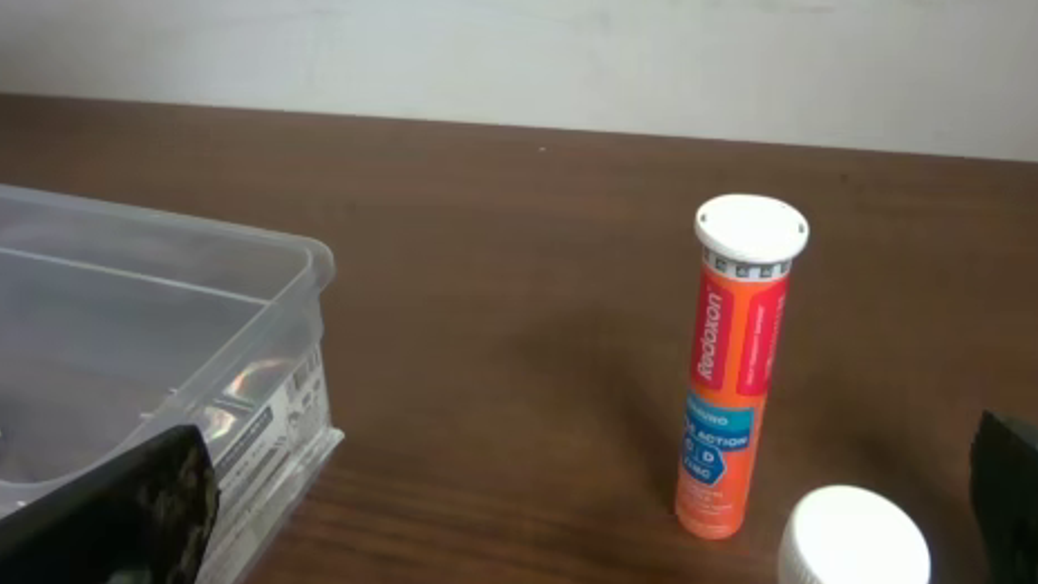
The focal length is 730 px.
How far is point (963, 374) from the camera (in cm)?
36.0
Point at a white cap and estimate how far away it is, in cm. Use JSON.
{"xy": [851, 549], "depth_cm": 15.1}
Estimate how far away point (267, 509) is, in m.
0.277
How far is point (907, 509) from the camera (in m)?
0.291
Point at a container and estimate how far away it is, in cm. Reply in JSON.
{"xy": [752, 231], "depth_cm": 22.0}
